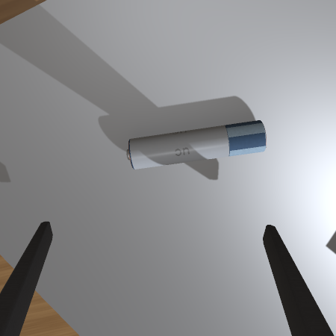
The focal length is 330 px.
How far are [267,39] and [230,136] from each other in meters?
0.030

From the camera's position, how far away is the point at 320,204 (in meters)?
0.135

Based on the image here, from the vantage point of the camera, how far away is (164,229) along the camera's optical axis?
0.455 feet

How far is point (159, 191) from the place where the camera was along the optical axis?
0.128 meters

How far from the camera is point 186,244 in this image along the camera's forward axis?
0.473 ft

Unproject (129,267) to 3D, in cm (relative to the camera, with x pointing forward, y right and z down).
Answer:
(15.1, -1.7, 4.5)

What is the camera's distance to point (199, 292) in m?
0.162

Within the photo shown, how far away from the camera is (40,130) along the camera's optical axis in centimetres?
11.3

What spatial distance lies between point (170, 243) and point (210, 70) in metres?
0.075

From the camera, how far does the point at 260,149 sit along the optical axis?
108 millimetres

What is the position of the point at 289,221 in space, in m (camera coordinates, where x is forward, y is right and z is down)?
(0.139, 0.050, 0.022)

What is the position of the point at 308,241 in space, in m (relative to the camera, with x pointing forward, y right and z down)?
(0.146, 0.060, 0.032)

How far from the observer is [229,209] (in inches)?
5.29

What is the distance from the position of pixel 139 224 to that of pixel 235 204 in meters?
0.040

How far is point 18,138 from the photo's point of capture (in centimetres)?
11.4
